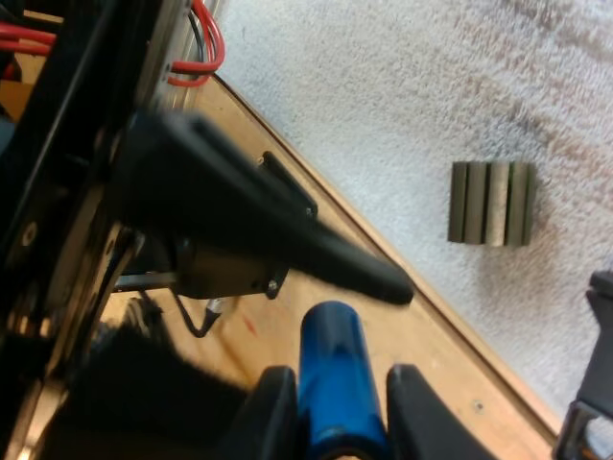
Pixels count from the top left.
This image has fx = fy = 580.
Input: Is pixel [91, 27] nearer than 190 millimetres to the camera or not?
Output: yes
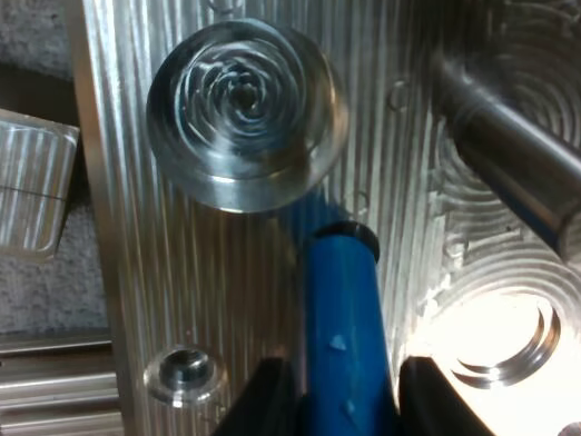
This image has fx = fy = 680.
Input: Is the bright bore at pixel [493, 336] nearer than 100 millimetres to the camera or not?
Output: no
